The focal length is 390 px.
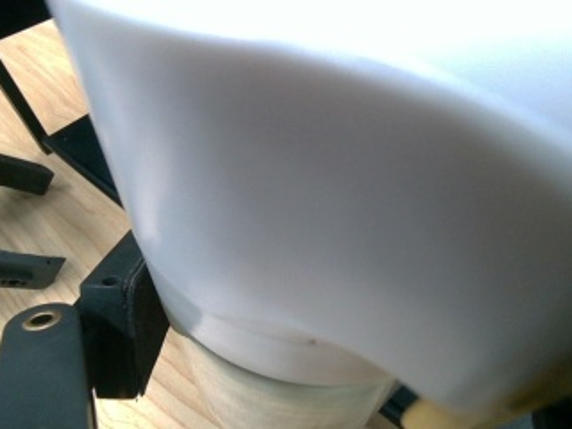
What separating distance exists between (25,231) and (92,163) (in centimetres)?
6.5

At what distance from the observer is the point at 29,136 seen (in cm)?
31.3

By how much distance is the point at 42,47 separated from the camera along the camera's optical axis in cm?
41.2

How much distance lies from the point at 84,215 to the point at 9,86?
105mm

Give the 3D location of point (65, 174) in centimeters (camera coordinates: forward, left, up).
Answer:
(28.3, 16.7, 3.1)

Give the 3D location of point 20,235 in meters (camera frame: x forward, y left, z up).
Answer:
(0.244, 0.175, -0.014)

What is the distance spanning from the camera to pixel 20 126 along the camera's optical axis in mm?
321

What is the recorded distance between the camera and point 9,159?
0.245 metres

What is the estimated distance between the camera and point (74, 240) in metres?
0.243

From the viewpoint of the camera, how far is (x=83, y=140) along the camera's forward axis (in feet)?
0.962

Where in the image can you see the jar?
[381, 222]

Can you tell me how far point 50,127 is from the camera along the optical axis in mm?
321

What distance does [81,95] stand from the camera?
0.353 meters

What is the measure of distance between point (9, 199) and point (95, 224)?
0.241 ft
